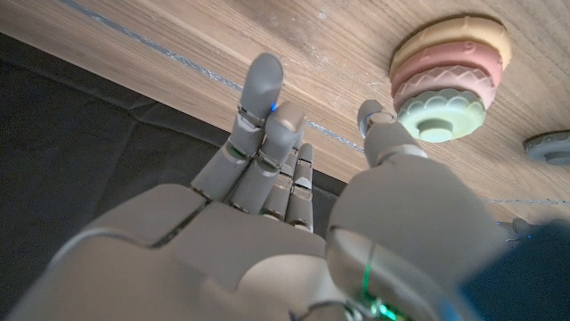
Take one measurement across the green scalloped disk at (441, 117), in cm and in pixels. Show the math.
Physical size ≈ 4.5 cm
Edges: (435, 91), (448, 140)
Size in the image = sqrt((448 - 435)^2 + (140 - 91)^2) = 51 px
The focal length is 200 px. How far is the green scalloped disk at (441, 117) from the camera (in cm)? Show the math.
Depth = focal length * physical size / size in the image = 200 * 4.5 / 51 = 17.6 cm
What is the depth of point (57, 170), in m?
0.44
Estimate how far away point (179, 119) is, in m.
0.54
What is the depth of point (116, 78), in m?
0.47
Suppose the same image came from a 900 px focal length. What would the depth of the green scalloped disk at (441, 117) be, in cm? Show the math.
Depth = focal length * physical size / size in the image = 900 * 4.5 / 51 = 79.4 cm
